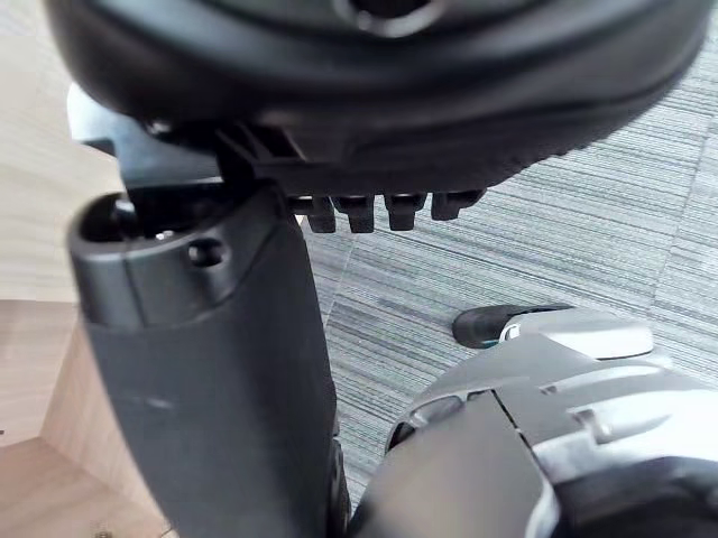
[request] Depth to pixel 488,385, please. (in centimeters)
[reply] 10.8 centimeters
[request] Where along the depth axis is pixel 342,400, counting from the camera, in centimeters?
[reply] 59.7 centimeters
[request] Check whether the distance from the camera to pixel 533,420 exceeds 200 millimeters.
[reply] Nope
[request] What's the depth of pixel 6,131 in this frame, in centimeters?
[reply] 20.6 centimeters
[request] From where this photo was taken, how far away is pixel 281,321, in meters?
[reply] 0.061 meters
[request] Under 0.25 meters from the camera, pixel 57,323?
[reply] Nope
